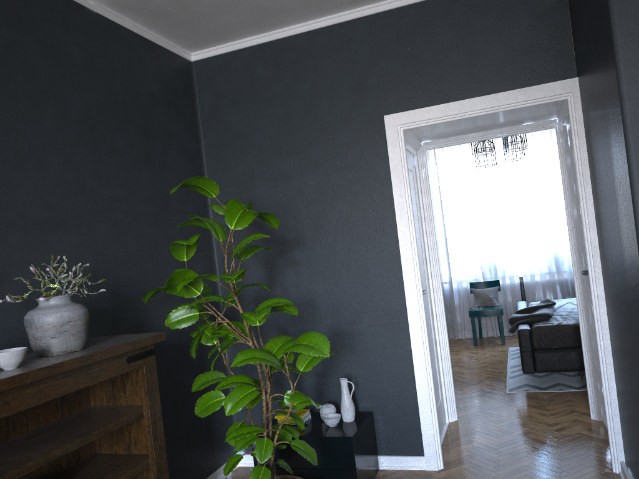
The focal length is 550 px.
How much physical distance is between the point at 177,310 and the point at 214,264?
46.3 inches

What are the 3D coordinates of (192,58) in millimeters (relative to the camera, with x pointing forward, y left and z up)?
(4020, 923, 1377)

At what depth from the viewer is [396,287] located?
358cm

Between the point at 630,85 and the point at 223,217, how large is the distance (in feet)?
8.83

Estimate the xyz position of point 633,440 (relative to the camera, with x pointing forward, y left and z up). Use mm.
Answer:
(2762, -1568, -960)

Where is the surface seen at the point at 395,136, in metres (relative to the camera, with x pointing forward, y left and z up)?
(3.52, -0.48, 0.71)

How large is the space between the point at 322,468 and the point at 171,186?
6.55 feet

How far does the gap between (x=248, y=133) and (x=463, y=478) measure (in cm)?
265

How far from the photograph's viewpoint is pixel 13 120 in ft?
8.21

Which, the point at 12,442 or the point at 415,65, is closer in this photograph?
the point at 12,442

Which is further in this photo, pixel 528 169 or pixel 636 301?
pixel 528 169

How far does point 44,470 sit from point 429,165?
6589mm

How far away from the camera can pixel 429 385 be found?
11.5 feet

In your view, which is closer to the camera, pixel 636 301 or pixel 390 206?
pixel 636 301

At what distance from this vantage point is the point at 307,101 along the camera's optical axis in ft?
12.3

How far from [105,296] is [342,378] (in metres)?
1.50

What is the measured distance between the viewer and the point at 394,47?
11.6 ft

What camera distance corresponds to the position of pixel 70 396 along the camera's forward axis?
257 cm

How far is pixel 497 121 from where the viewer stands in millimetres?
3925

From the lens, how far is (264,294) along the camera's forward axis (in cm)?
390

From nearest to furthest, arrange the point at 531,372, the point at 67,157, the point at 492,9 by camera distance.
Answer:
the point at 67,157 → the point at 492,9 → the point at 531,372

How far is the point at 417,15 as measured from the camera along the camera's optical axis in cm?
348

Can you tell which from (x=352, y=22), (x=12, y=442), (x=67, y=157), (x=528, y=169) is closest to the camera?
(x=12, y=442)
